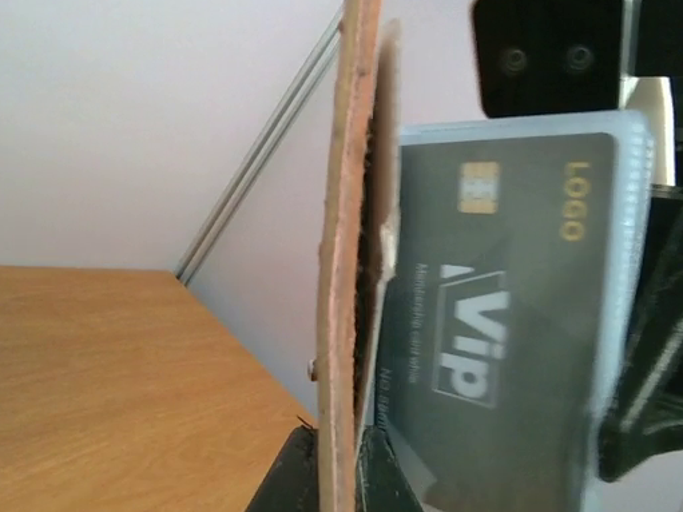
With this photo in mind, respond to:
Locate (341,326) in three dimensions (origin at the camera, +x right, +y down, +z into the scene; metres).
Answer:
(0.000, 0.010, 0.075)

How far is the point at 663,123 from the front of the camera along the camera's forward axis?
150 mm

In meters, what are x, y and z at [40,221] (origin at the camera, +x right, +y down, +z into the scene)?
(-0.404, -0.047, 0.691)

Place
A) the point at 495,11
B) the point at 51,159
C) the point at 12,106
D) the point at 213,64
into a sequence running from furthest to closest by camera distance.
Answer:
the point at 213,64 > the point at 51,159 > the point at 12,106 > the point at 495,11

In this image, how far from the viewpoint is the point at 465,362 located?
113 mm

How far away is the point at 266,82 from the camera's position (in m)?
0.858

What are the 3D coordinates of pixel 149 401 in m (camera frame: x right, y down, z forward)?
(-0.237, 0.179, 0.632)

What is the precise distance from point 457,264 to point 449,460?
44mm

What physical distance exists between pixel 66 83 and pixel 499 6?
0.598m

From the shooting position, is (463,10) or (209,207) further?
(209,207)

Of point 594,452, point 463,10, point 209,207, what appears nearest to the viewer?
point 594,452

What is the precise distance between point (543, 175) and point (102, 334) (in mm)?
698

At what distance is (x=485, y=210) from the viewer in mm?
110

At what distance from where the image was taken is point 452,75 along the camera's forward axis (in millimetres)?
816

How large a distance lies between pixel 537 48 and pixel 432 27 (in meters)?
0.745

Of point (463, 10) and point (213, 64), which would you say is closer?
point (213, 64)

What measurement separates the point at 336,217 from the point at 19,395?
57.2 centimetres

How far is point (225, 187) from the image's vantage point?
3.115ft

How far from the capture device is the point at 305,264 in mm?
906

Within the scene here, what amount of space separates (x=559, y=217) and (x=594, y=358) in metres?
0.028

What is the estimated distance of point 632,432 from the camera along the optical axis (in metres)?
0.103

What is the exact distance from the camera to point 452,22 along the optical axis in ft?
2.679
